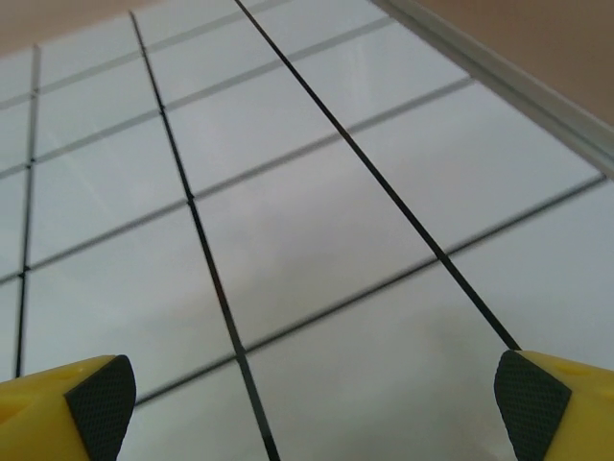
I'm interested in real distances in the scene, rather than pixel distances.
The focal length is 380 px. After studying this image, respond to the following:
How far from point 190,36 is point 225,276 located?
0.259m

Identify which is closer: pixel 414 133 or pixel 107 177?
pixel 414 133

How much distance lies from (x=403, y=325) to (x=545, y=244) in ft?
0.248

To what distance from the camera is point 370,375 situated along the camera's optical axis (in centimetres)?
14.9

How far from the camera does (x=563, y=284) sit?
0.517ft

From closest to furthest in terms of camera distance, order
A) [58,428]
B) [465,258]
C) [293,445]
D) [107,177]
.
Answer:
[58,428], [293,445], [465,258], [107,177]

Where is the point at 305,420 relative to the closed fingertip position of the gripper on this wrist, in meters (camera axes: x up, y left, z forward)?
(-0.036, 0.003, 0.051)

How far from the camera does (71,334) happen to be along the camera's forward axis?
0.182m

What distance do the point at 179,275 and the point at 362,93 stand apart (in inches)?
6.48

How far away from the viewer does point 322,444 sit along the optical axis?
0.138m

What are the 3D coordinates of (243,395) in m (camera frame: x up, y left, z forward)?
(-0.065, 0.026, 0.153)

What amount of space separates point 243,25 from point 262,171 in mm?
188

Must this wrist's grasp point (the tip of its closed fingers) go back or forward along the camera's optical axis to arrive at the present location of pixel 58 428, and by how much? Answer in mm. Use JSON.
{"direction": "back", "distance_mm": 25}

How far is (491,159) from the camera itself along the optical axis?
0.202 meters

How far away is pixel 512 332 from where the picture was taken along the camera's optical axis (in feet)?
0.492

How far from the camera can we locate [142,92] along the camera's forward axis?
298 mm

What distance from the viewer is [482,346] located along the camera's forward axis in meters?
0.149

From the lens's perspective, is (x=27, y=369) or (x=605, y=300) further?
(x=27, y=369)

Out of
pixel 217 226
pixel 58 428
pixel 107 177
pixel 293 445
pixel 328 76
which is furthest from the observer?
pixel 328 76

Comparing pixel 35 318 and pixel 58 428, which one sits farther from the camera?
pixel 35 318

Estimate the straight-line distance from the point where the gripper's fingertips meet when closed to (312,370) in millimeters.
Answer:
65

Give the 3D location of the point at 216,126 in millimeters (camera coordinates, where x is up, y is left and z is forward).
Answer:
(74, 62, 257)

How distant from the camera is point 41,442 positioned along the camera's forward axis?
0.210 ft

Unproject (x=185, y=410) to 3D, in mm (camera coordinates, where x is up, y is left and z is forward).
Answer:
(-72, 49, 153)

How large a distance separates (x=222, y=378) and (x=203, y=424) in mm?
18

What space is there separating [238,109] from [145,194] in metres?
0.087

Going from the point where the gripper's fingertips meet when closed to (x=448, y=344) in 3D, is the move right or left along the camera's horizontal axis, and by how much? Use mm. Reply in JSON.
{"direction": "right", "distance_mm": 55}
